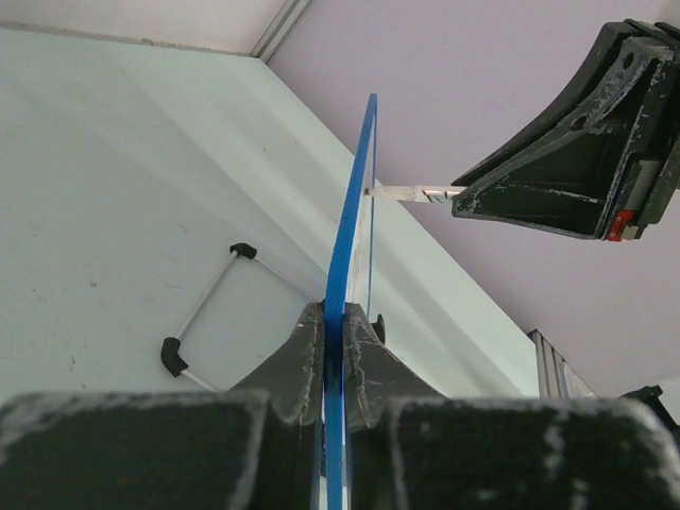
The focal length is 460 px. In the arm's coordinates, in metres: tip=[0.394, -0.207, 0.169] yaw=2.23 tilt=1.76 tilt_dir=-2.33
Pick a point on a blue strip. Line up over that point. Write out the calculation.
Blue strip: at (347, 244)
Spot straight below the gripper: (131, 505)
Offset right in the image ~ -0.008 m (measured in the arm's xy plane; from this camera angle, the point appears right of the landing spot)
Offset up in the image ~ 0.014 m
Image right, in the arm's axes = (cos(yaw), sin(yaw)) = (cos(2.23), sin(2.23)) = (-0.612, 0.790)
Image up, in the arm's axes = (-sin(yaw), cos(yaw)) = (-0.790, -0.612)
Move = offset right * image right + offset up * image up = -0.008 * (-0.612, 0.790) + 0.014 * (-0.790, -0.612) = (-0.006, -0.015) m
New position = tip + move = (0.394, -0.207) + (-0.006, -0.015) = (0.388, -0.222) m
Distance to move = sqrt((-0.006)**2 + (-0.015)**2) = 0.016 m
Lined up before moving (within 0.02 m)? 0.016 < 0.02, so yes
